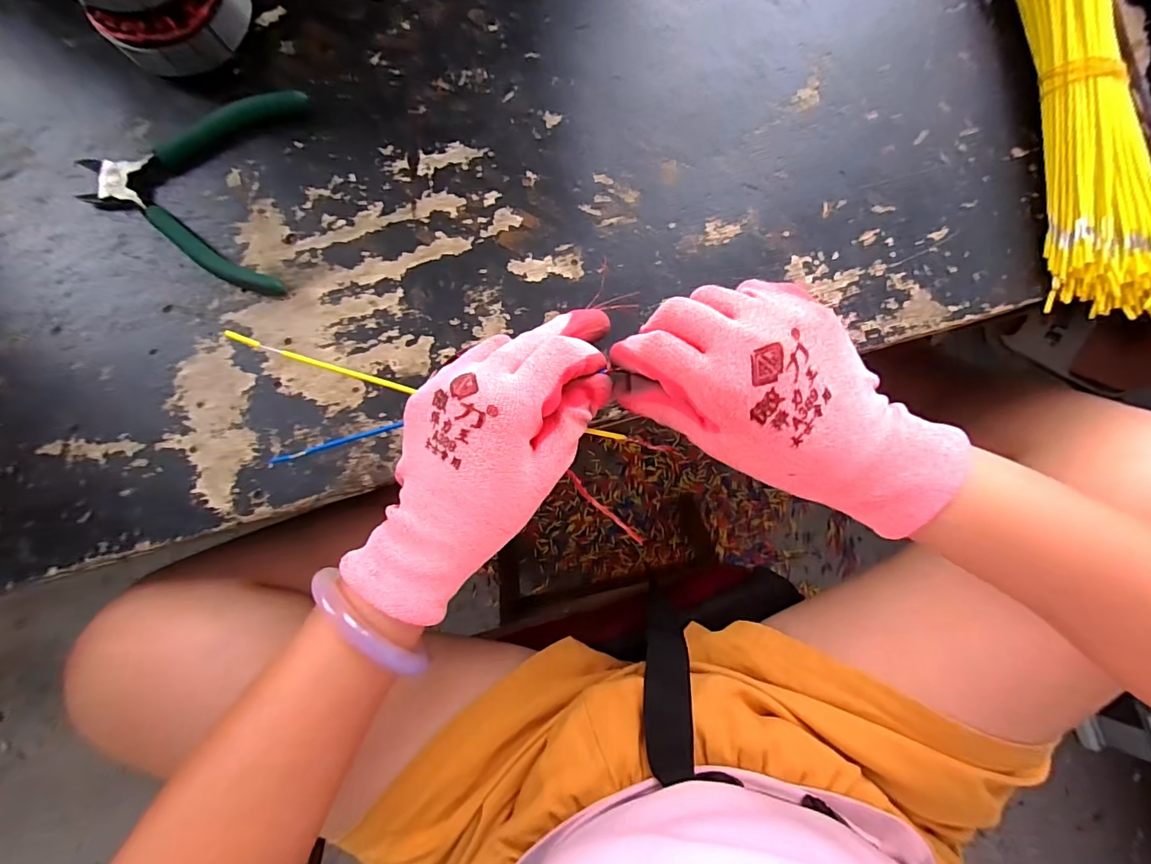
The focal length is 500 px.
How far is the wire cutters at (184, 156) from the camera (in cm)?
31.7
